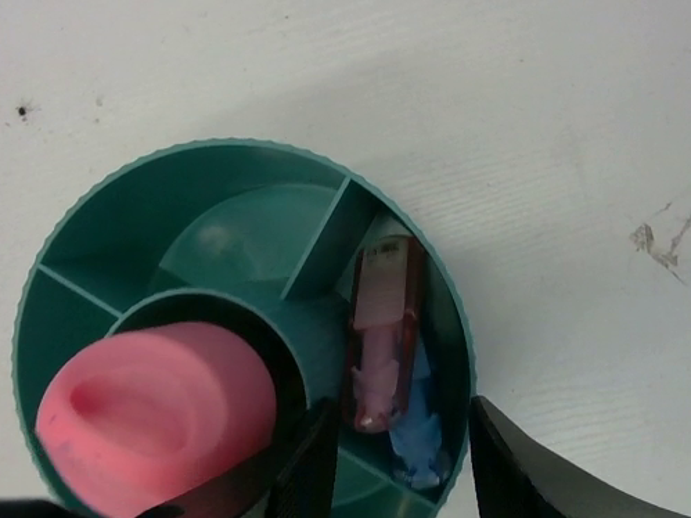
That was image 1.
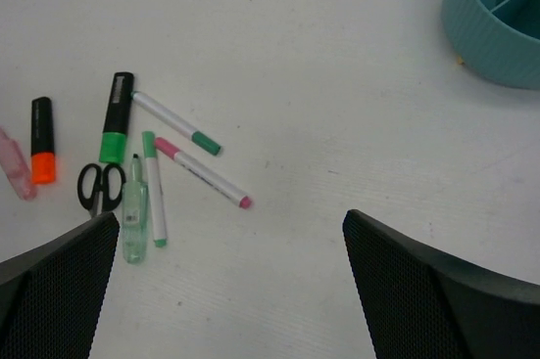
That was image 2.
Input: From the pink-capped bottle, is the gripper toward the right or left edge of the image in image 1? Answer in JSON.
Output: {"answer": "right"}
